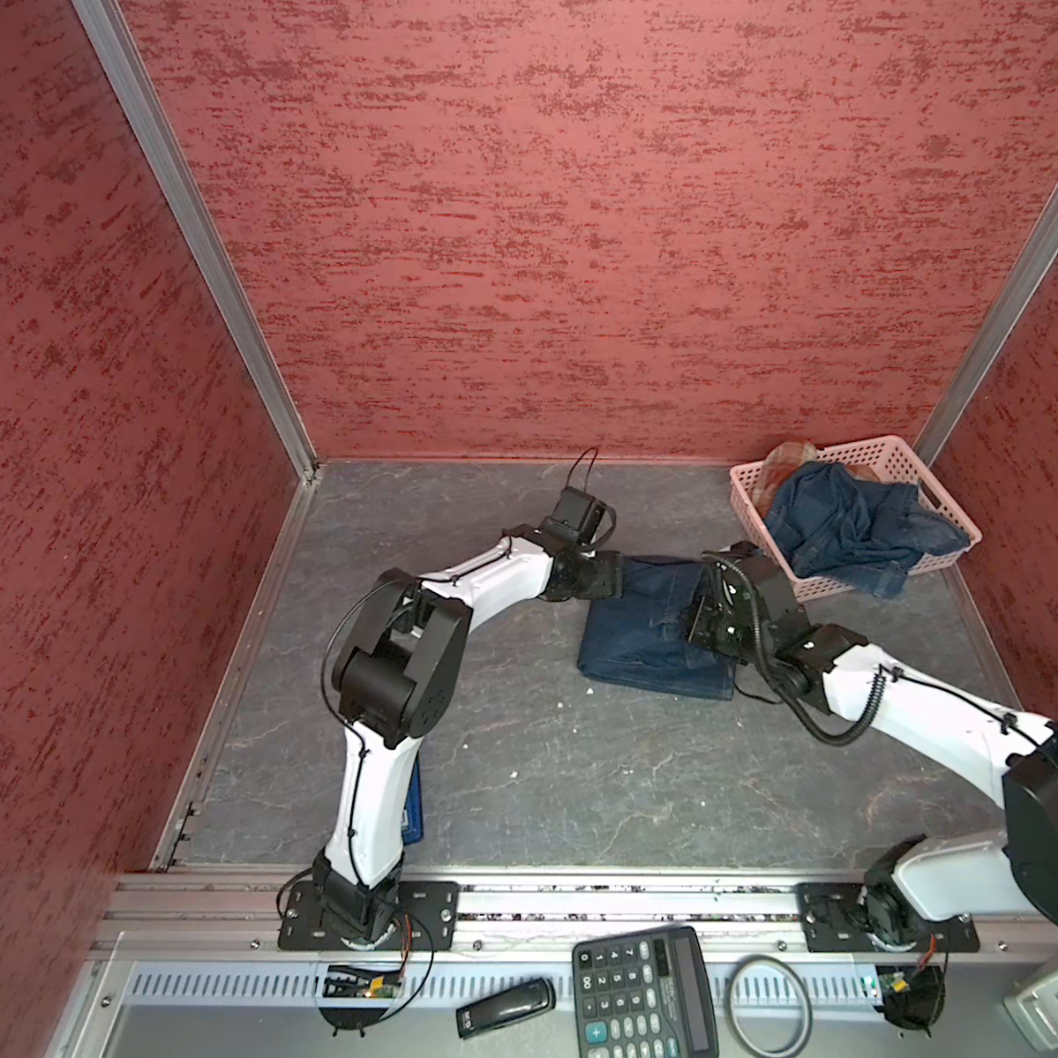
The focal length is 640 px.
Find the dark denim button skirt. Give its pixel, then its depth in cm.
(635, 634), 90.9 cm
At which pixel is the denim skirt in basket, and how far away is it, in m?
(829, 521), 1.040 m
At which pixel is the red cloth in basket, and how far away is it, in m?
(787, 454), 1.110 m
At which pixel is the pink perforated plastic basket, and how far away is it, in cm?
(886, 460), 121.1 cm
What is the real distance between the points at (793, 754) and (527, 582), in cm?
47.7
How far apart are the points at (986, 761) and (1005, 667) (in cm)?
65.7
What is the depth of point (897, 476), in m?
1.19
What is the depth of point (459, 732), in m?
0.90
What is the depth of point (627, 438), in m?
1.23
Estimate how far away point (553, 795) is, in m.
0.85
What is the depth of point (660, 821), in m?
0.83
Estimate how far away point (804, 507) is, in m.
1.05
